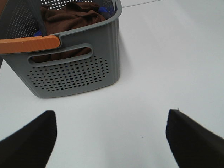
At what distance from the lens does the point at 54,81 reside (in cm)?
39.3

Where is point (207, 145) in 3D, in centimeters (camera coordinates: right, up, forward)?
(4.1, -2.6, 7.8)

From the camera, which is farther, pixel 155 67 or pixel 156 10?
pixel 156 10

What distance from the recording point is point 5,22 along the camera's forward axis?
1.357 ft

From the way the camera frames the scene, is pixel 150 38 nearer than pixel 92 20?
No

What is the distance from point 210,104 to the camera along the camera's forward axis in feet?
1.32

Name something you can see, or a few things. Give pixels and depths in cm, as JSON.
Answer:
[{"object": "orange handle", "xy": [28, 43], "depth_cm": 29.1}, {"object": "grey perforated basket", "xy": [77, 75], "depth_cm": 38.7}, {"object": "dark brown towel", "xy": [71, 18], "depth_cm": 45.0}]

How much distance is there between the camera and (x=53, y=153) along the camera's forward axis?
14.47 inches

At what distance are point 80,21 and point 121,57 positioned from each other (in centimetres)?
16.3

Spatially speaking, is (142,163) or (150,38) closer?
(142,163)

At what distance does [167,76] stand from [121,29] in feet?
0.82

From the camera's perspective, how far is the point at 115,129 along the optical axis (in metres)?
0.39

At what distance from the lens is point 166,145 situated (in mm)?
356

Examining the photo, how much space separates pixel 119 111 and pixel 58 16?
296 mm

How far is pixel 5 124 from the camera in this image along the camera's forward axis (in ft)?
1.38

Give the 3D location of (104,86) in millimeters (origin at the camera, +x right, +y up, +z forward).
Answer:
(-20, -6, 449)

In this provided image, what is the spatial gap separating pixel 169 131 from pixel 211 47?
48.5 centimetres

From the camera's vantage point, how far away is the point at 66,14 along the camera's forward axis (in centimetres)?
45.5
